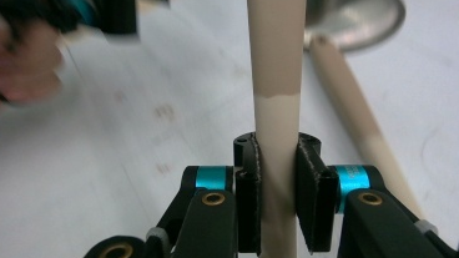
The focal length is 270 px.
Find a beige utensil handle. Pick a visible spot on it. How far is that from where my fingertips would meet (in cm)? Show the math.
Where the fingertips would meet: at (268, 160), depth: about 11.2 cm
Beige utensil handle: at (333, 72), depth: about 20.1 cm
Forward = object depth - fingertip depth = 20.1 - 11.2 = 8.9 cm
Right of the fingertips: about 5.5 cm
Down from the fingertips: about -6.0 cm
Distance = sqrt(forward^2 + right^2 + down^2) = sqrt(8.9^2 + 5.5^2 + (-6.0)^2) = 12.1 cm
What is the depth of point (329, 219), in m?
0.077
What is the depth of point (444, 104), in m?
0.192
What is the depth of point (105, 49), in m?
0.297
